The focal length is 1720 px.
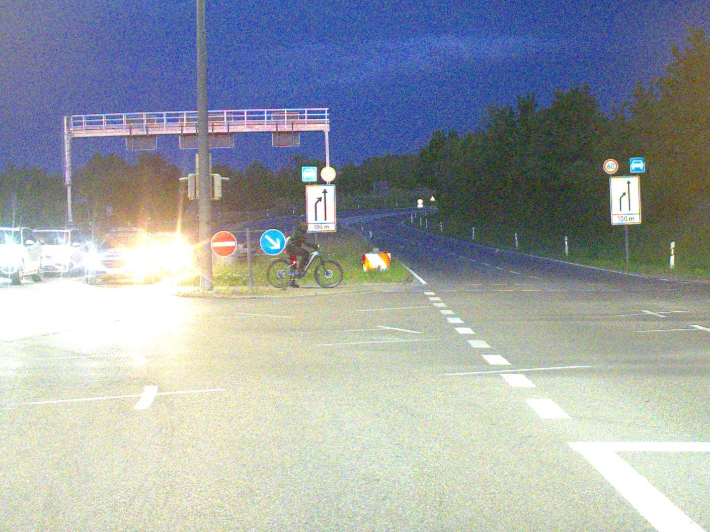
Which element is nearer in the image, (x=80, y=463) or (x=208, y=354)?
(x=80, y=463)

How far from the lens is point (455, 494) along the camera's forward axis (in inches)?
394

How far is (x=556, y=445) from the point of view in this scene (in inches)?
490

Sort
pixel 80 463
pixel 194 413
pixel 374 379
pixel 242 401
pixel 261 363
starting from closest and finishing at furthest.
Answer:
pixel 80 463
pixel 194 413
pixel 242 401
pixel 374 379
pixel 261 363

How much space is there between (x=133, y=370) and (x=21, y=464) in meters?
7.99

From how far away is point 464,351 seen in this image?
2233 cm

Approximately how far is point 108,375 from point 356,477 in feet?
26.7

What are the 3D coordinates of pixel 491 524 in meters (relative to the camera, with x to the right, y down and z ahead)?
(0.72, 1.35, 9.06)

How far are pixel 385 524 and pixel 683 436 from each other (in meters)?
4.60

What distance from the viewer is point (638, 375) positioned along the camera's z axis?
18.6 meters

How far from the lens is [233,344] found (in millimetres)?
23752

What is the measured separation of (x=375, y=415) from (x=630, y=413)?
7.16ft

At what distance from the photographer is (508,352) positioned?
22217mm

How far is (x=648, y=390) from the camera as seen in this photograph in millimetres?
16750

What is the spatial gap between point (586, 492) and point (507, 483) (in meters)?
0.61

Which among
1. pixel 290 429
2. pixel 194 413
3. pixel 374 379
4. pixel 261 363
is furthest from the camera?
pixel 261 363

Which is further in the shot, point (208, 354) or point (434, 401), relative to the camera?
point (208, 354)

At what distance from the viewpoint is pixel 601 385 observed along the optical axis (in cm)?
1736

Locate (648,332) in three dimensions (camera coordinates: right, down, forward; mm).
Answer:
(4465, 1008, 26129)

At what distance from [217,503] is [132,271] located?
39.3 m

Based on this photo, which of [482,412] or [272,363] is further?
[272,363]

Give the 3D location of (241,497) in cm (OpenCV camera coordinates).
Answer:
(-65, 133, 999)

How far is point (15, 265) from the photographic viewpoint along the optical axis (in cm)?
4887
